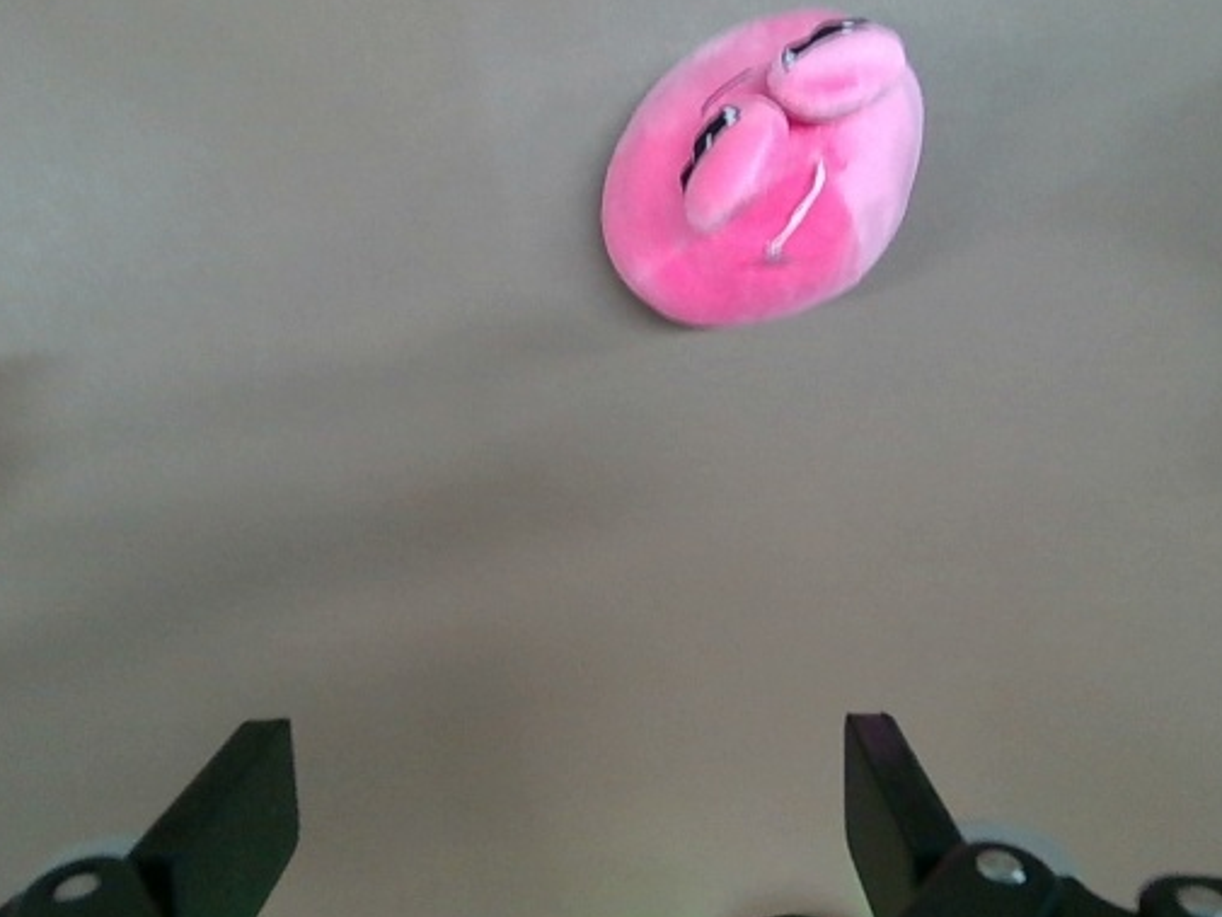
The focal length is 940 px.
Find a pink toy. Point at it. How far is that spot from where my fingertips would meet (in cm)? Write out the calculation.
Where the fingertips would meet: pixel (571, 731), depth ≈ 16.4 cm
Pink toy: pixel (763, 168), depth ≈ 42.8 cm
Ahead = object depth - fingertip depth = 42.8 - 16.4 = 26.4 cm
Right of the fingertips ≈ 7.0 cm
Down from the fingertips ≈ -16.2 cm
Total distance = sqrt(ahead^2 + right^2 + down^2) = sqrt(26.4^2 + 7.0^2 + (-16.2)^2) = 31.8 cm
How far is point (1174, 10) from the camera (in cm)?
56.7
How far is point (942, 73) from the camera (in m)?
0.576
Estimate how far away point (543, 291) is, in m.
0.607
